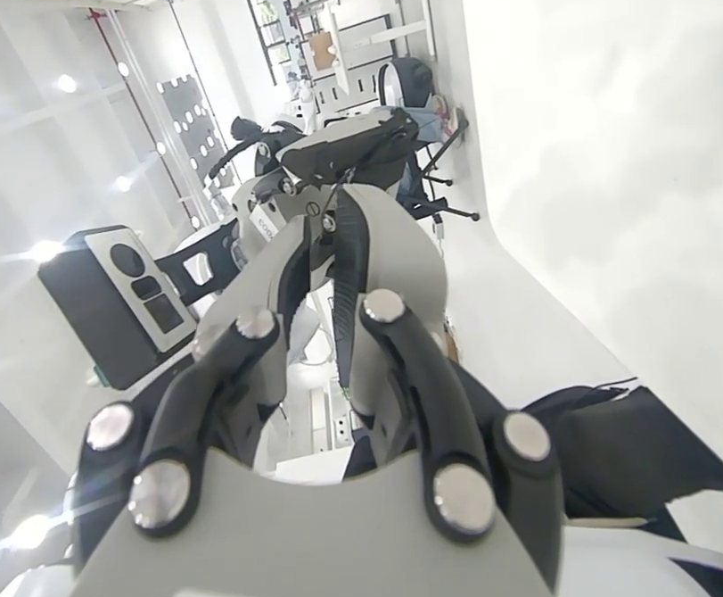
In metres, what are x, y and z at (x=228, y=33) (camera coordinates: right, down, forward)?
(-2.220, -4.434, 5.657)

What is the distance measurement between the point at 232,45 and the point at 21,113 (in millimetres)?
3336

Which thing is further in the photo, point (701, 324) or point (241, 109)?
point (241, 109)

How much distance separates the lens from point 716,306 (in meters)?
0.265

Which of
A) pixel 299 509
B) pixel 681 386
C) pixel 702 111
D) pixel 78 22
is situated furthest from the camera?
pixel 78 22

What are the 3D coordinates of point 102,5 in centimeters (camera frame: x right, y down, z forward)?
(-419.7, -469.6, 512.2)

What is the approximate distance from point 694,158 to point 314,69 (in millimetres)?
3062

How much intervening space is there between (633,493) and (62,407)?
4.920 m

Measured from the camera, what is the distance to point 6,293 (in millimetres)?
3691

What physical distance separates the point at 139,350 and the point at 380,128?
133 millimetres

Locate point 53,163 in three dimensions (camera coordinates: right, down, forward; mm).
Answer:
(-3801, -1639, 4239)

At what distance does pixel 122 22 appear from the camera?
549.2 cm

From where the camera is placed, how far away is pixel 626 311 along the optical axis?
1.149 ft

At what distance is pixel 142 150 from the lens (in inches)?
222.37

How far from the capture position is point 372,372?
90 mm

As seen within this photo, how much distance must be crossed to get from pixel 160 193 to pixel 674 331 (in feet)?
22.374

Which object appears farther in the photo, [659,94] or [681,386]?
[681,386]

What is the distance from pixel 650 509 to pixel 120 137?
6651 millimetres

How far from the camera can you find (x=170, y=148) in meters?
5.993

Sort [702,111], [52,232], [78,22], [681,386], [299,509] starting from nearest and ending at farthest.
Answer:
[299,509], [702,111], [681,386], [52,232], [78,22]

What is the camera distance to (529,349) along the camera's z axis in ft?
8.604

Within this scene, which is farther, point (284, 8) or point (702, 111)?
point (284, 8)

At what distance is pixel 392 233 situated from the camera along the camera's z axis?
0.339ft
